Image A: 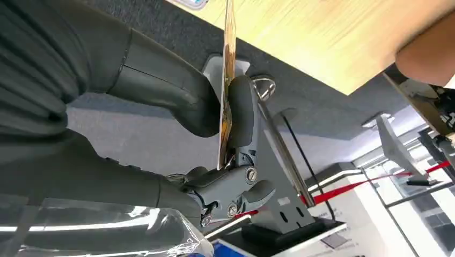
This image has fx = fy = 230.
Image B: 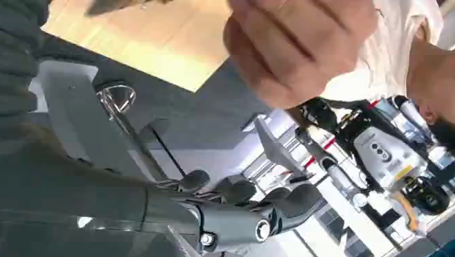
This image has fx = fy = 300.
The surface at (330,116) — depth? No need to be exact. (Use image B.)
~1.9 metres

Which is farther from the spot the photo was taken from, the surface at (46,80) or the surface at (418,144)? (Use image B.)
The surface at (418,144)

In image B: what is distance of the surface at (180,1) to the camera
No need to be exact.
~0.5 metres

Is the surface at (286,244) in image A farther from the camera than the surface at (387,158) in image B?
No

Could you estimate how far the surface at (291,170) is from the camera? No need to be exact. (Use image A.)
~1.4 metres

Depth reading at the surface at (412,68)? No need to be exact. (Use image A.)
~0.4 metres

